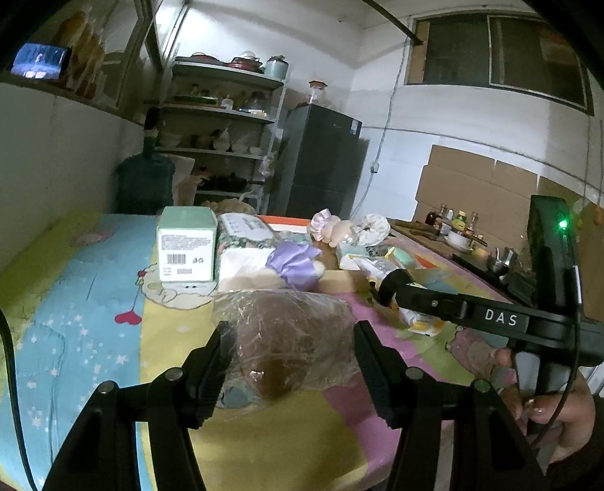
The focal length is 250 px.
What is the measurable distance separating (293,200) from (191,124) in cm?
114.2

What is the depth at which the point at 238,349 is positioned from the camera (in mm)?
85

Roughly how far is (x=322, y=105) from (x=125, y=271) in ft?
7.85

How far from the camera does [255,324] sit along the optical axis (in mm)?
89

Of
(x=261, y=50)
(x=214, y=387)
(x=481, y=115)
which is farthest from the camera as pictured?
(x=261, y=50)

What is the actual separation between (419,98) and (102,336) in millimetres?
2320

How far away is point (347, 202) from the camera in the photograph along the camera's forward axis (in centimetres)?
238.0

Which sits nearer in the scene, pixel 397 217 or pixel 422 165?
pixel 422 165

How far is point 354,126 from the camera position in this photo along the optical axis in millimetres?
1954

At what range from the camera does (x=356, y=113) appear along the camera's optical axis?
2321 mm

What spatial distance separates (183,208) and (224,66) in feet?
6.33

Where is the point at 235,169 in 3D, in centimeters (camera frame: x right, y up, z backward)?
(-60.6, 70.7, -214.5)

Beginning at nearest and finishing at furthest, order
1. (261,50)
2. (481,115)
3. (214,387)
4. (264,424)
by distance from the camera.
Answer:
(214,387)
(264,424)
(481,115)
(261,50)

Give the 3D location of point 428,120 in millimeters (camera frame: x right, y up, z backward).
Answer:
(1014, 1016, -1589)

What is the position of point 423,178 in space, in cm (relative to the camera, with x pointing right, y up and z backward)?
(92.9, 52.2, -166.7)

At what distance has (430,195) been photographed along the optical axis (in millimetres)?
1621

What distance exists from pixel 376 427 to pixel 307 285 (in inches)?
5.33

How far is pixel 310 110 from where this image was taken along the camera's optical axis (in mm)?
1773

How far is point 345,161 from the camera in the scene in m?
2.12

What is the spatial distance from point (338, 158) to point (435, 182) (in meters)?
0.88

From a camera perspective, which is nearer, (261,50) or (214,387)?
(214,387)

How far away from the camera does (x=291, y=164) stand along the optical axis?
2.01 meters

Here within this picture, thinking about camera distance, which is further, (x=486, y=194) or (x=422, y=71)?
(x=422, y=71)
